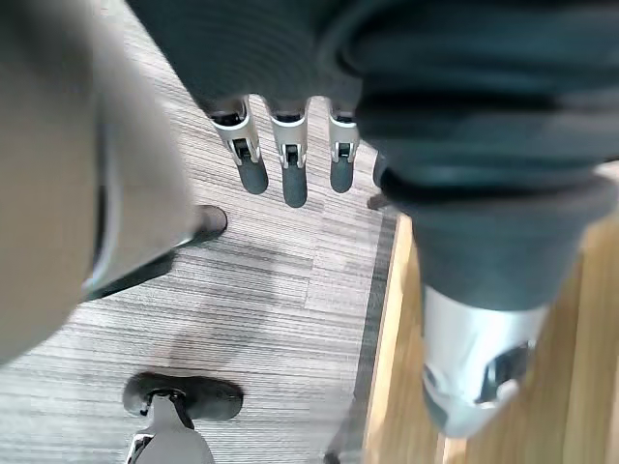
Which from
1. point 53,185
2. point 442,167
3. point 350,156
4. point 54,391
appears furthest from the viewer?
point 54,391

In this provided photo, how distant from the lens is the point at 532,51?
39 mm

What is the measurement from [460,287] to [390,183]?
29 millimetres

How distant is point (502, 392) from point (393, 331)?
458mm

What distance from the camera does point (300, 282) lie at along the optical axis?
563mm

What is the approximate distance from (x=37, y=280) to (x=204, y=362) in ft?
1.531

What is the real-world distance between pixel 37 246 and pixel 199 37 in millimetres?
78

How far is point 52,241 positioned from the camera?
3.62 inches

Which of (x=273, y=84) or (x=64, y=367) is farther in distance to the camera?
(x=64, y=367)

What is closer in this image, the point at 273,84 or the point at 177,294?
the point at 273,84

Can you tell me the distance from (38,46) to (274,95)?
0.219 feet

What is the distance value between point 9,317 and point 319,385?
554 mm

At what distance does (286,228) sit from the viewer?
1.832 ft

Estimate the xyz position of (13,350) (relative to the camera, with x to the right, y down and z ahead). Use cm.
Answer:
(-10.2, 3.7, 9.6)

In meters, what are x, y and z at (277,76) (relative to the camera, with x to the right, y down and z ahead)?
(-0.010, -0.038, 0.068)

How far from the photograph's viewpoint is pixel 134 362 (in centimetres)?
46.6

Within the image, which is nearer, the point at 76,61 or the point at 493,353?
the point at 493,353

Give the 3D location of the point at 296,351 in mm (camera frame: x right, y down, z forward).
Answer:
(-41, 210, 554)

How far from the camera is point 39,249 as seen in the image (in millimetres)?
88

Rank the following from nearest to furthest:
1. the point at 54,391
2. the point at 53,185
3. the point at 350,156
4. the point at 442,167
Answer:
the point at 442,167
the point at 53,185
the point at 350,156
the point at 54,391

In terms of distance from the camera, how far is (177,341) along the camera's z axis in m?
0.488

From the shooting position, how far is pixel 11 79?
0.230 ft

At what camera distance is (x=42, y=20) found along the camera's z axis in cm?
7.9
